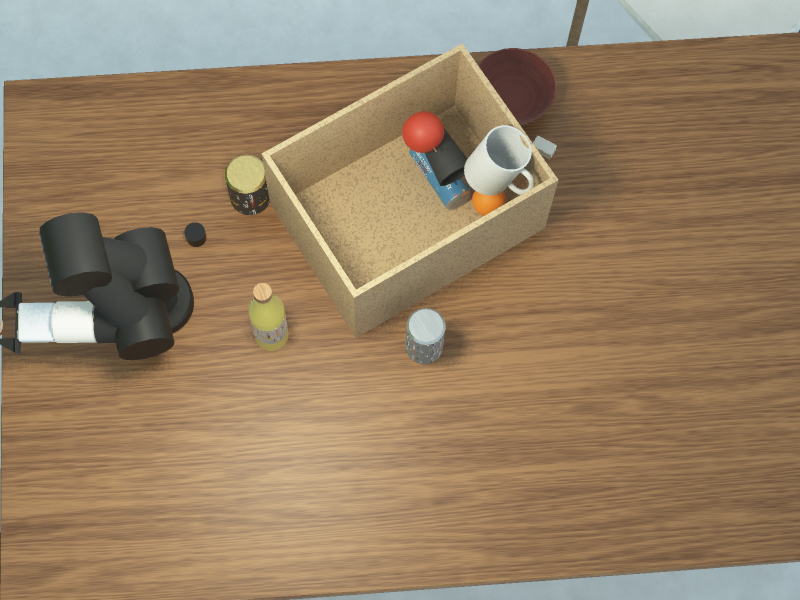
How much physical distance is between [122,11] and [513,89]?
4.793ft

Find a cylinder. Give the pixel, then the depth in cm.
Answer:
(195,234), 274.9 cm

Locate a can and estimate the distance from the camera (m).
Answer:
(247, 184), 2.693 m

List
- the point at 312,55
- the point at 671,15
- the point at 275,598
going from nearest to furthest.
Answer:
1. the point at 275,598
2. the point at 671,15
3. the point at 312,55

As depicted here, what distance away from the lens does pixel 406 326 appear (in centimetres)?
260.6

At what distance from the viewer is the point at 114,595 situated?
257.0 cm

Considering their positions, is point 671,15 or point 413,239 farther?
point 671,15

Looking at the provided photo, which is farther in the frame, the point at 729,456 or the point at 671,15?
the point at 671,15

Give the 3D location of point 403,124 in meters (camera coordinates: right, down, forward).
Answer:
(0.006, -0.319, 2.804)

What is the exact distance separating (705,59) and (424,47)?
1163mm

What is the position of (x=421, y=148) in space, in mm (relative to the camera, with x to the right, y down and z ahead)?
(37, -261, 2662)

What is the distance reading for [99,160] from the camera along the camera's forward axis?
2.824 meters

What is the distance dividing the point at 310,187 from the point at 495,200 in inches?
13.38

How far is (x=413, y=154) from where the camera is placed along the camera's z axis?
9.164 ft

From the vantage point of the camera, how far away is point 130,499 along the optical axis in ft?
8.603

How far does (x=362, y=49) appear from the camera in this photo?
3930mm

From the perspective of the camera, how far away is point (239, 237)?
2779 mm

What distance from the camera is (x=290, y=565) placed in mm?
2590

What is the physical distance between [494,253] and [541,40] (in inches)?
52.85
